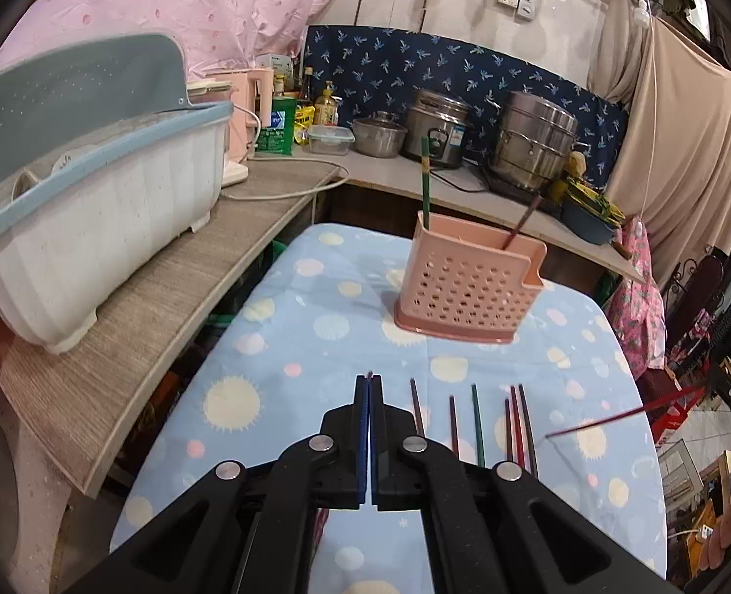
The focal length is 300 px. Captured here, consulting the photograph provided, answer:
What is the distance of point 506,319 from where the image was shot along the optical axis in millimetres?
386

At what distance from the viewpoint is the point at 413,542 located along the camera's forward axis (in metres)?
0.20

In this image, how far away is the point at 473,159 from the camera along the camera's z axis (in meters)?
1.18

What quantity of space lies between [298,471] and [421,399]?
28.2cm

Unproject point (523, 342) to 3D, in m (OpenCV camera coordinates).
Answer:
(0.245, 0.069, 0.418)

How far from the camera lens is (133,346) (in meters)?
0.23

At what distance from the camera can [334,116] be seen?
1.02 metres

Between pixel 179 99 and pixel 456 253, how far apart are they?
49.4cm

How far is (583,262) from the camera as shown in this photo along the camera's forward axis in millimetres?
828

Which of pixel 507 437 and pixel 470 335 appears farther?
pixel 470 335

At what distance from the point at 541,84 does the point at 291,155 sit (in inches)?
41.15

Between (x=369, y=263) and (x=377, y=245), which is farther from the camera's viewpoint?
(x=377, y=245)

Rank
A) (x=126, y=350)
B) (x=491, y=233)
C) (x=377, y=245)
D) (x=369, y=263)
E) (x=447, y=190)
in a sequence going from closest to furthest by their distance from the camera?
(x=126, y=350) → (x=491, y=233) → (x=369, y=263) → (x=377, y=245) → (x=447, y=190)

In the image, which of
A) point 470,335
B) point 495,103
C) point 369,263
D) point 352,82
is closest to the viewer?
point 470,335

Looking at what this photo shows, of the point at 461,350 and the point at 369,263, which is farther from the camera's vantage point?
the point at 369,263

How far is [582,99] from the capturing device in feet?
2.70

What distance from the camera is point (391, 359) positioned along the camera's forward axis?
1.186 ft

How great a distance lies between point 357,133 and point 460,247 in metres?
0.77

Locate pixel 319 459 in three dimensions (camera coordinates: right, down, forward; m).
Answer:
(-0.012, 0.041, 0.068)

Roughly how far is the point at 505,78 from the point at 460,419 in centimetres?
126.1

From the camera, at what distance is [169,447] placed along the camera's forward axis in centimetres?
22.6

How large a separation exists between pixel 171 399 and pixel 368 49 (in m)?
1.34

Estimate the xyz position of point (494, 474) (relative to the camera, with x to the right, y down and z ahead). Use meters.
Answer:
(0.031, 0.042, 0.059)
